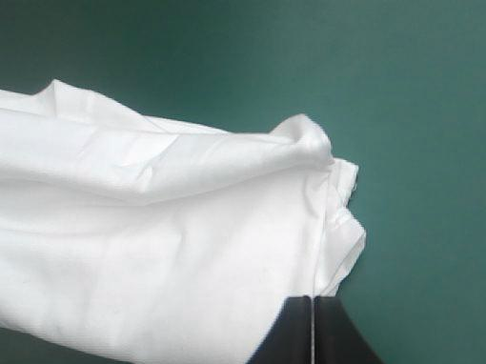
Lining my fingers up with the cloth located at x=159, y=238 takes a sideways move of 3.5 in to the left.
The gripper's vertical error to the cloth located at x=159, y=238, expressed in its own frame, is 1.8 in down.
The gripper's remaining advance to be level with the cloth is 6.2 in.
